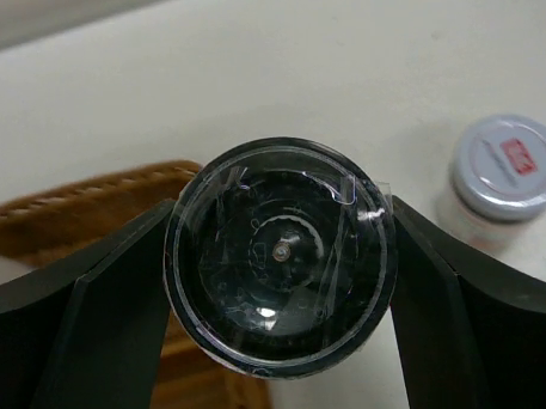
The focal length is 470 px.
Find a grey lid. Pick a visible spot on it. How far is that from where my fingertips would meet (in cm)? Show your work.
Where the fingertips would meet: pixel (280, 208), depth ≈ 14.9 cm
Grey lid: pixel (510, 170), depth ≈ 26.7 cm
Forward = object depth − fingertip depth = 26.7 − 14.9 = 11.8 cm
Right of the fingertips ≈ 12.7 cm
Down from the fingertips ≈ -0.6 cm
Total distance = √(forward² + right² + down²) = √(11.8² + 12.7² + (-0.6)²) = 17.3 cm
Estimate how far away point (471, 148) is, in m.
0.276
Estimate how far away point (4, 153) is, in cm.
44.7
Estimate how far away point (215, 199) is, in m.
0.130
